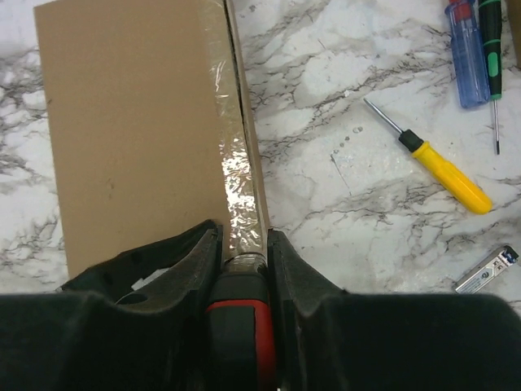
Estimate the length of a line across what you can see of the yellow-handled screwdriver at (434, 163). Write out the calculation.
Physical span ≈ 14.6 cm
Edge pixels: (364, 101), (488, 211)
Span in the image = √((488 - 364)² + (211 - 101)²) = 166 px
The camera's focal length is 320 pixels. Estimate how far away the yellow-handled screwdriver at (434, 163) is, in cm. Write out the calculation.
Distance from the camera = focal length × physical span / span in the image = 320 × 14.6 / 166 = 28.1 cm
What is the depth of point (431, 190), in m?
0.30
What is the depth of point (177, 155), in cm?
26.0
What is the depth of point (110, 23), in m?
0.27
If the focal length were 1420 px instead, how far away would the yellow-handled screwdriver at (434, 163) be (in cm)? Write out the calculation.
Distance from the camera = focal length × physical span / span in the image = 1420 × 14.6 / 166 = 124.9 cm
